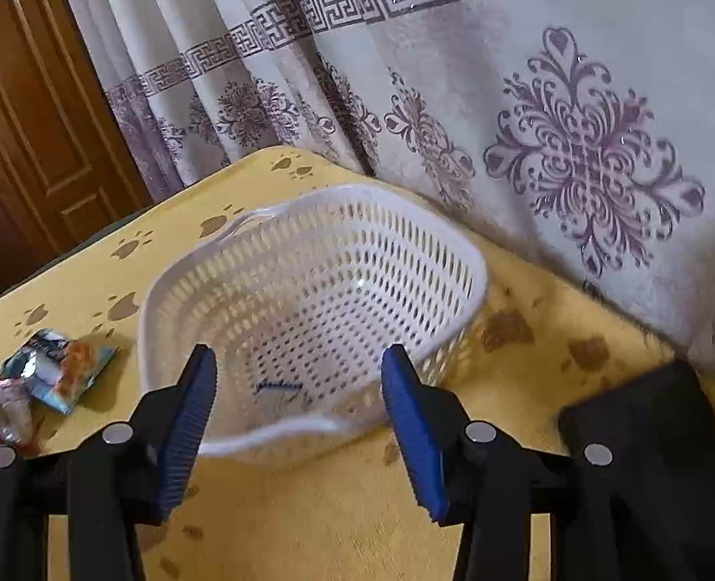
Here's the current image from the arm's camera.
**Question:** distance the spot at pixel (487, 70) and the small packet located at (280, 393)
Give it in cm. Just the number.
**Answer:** 22.5

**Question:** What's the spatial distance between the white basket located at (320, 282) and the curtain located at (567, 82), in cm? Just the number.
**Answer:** 20.6

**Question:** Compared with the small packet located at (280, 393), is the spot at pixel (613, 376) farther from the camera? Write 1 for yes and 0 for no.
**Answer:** 0

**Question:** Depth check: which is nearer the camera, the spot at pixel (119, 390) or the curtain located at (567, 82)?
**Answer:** curtain located at (567, 82)

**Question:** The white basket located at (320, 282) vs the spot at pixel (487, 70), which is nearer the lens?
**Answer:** spot at pixel (487, 70)

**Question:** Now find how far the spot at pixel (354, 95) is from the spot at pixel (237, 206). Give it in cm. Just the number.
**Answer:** 20.0

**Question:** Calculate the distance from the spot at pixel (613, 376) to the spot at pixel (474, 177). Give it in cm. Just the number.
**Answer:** 14.3

